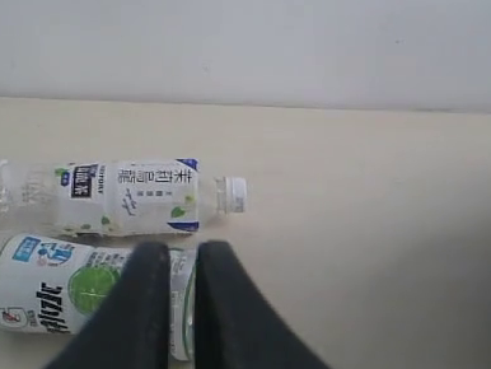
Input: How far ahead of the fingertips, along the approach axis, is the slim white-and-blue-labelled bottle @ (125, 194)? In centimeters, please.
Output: 36.1
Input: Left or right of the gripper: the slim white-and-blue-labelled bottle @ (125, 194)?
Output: left
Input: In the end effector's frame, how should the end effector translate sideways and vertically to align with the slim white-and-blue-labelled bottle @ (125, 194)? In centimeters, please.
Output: 4.3 to the left, 16.9 down
